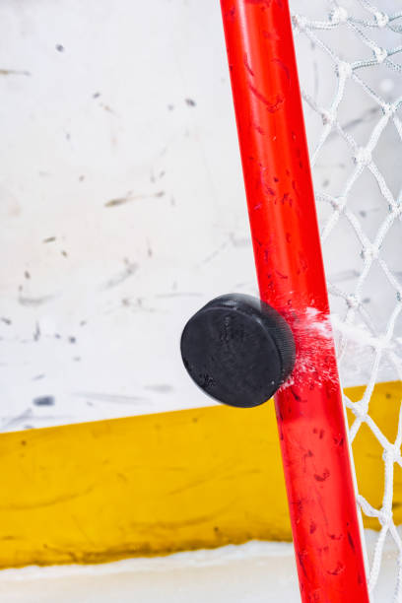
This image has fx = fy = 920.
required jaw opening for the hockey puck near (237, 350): 7.5 centimetres
